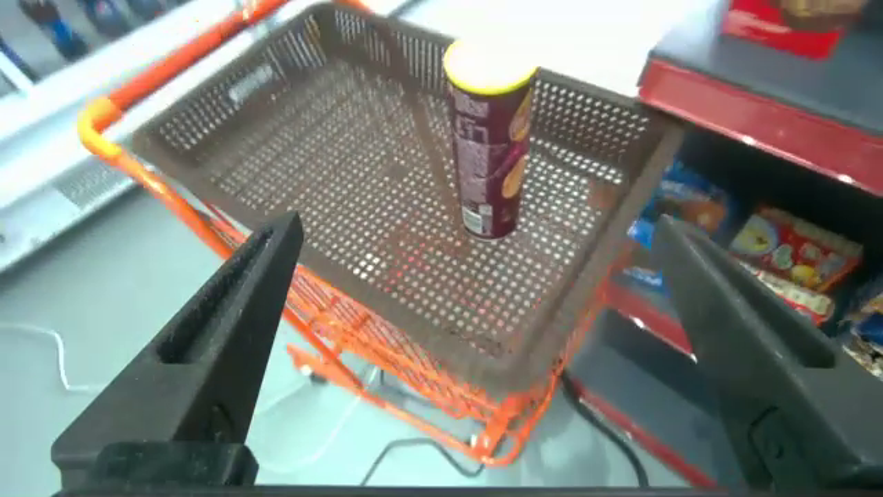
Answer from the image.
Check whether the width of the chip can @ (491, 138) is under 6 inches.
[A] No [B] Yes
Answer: B
